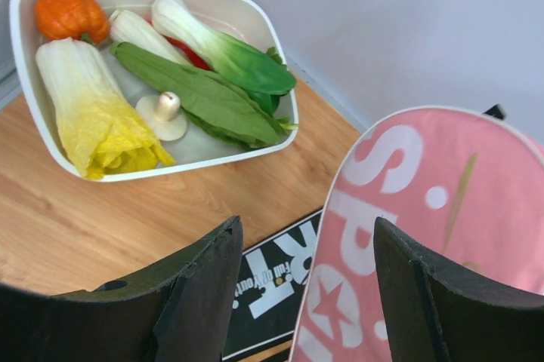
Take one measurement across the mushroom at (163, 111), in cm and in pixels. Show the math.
Physical size ~ 7.4 cm
Edges: (151, 95), (182, 136)
Size in the image = sqrt((182 - 151)**2 + (136 - 95)**2) = 51 px
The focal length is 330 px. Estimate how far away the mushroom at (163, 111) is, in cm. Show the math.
Depth = focal length * physical size / size in the image = 330 * 7.4 / 51 = 47.9 cm
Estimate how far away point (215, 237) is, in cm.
11.2
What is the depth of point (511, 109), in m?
0.57
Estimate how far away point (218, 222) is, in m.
0.54
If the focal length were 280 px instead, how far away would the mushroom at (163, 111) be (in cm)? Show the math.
Depth = focal length * physical size / size in the image = 280 * 7.4 / 51 = 40.6 cm
